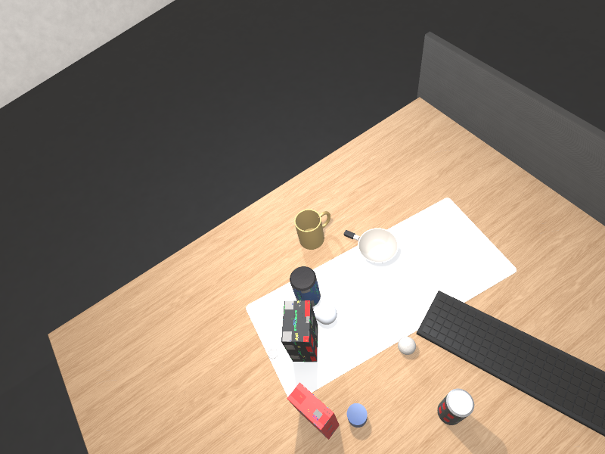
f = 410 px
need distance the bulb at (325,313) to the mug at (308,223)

0.288 m

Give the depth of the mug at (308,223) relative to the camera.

1.210 m

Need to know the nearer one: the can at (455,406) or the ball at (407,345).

the can

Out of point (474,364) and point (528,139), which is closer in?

point (474,364)

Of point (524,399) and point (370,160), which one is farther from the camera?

point (370,160)

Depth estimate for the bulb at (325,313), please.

1.035 m

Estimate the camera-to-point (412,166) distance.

1.310 m

